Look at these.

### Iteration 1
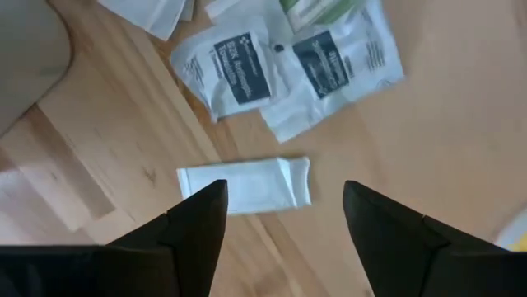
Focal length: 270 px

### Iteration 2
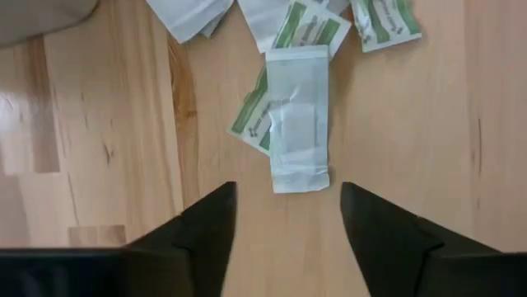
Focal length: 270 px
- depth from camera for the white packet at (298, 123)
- 158 mm
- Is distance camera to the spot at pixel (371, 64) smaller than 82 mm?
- no
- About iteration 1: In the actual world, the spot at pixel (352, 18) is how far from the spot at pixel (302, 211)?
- 117 mm
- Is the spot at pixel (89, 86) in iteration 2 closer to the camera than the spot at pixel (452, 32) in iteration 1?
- no
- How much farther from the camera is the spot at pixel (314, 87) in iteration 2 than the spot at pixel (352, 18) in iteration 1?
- 22 mm
